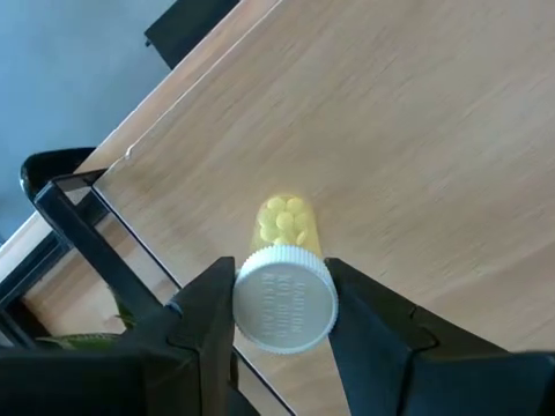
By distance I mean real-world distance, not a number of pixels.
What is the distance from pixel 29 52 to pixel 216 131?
1318 millimetres

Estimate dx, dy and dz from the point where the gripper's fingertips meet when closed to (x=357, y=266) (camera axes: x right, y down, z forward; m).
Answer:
(0.030, 0.004, 0.045)

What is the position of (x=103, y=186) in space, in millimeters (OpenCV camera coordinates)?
(-76, -9, 157)

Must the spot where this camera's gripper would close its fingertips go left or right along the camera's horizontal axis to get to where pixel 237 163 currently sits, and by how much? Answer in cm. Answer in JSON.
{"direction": "left", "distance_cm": 1.8}

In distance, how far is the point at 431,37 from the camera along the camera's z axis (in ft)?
0.445

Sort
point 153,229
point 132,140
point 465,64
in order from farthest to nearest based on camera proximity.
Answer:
point 132,140
point 153,229
point 465,64

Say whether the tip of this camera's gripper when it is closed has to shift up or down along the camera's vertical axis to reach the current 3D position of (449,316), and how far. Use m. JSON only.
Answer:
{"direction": "down", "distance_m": 0.024}

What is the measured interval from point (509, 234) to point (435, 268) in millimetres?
29

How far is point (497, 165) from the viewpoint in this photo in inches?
5.59

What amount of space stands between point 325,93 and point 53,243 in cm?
29.0

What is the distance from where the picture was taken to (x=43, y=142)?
1171 millimetres

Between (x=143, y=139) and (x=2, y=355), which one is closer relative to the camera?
(x=2, y=355)

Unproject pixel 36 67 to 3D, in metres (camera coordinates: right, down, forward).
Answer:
(-0.764, -0.446, 1.130)

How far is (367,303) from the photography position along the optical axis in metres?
0.078

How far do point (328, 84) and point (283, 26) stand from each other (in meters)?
0.027

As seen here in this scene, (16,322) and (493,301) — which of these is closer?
(493,301)

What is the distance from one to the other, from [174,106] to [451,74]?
10.4 centimetres

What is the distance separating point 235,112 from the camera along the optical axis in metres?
0.147

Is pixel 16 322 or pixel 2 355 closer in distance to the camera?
pixel 2 355

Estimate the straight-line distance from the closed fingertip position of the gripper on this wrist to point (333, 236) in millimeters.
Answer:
48

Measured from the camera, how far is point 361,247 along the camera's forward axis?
0.153 metres

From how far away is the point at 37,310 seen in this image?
13.28 inches

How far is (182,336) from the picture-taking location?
6.1 cm

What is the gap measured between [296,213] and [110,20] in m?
1.201

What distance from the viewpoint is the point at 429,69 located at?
138mm

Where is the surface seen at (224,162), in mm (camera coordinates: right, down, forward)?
(-21, -18, 151)

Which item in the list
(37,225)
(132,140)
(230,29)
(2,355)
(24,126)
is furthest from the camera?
(24,126)
